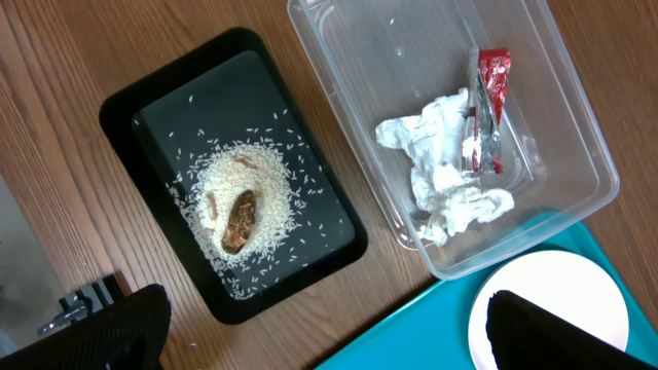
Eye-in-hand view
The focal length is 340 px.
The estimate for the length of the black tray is 28 cm.
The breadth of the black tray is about 19 cm.
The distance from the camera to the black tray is 37 cm.
